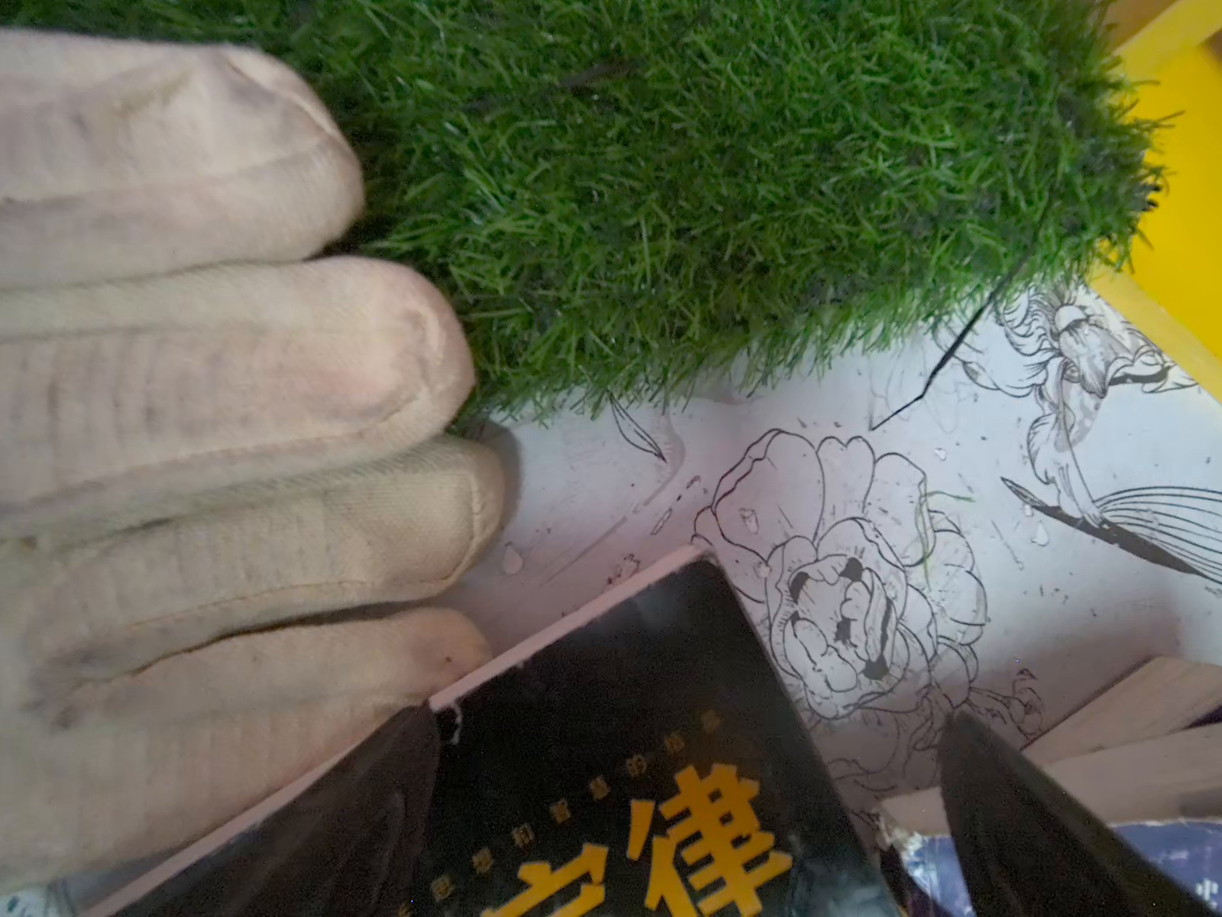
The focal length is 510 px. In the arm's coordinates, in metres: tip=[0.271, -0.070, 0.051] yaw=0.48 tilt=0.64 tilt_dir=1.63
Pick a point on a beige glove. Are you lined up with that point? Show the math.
Beige glove: pixel (222, 482)
Spot straight below the gripper: (681, 743)
Error right in the image: about -0.080 m
Error up in the image: about 0.045 m
Image right, in the arm's axes = (cos(yaw), sin(yaw)) = (cos(0.48), sin(0.48)) = (0.887, 0.462)
Image up, in the arm's axes = (-sin(yaw), cos(yaw)) = (-0.462, 0.887)
Move = error right * image right + error up * image up = -0.080 * (0.887, 0.462) + 0.045 * (-0.462, 0.887) = (-0.092, 0.003) m
Target = tip + move = (0.271, -0.070) + (-0.092, 0.003) = (0.179, -0.067) m
Distance to move = sqrt((-0.092)^2 + 0.003^2) = 0.092 m
Lined up (within 0.02 m)? 0.092 >= 0.02, so no
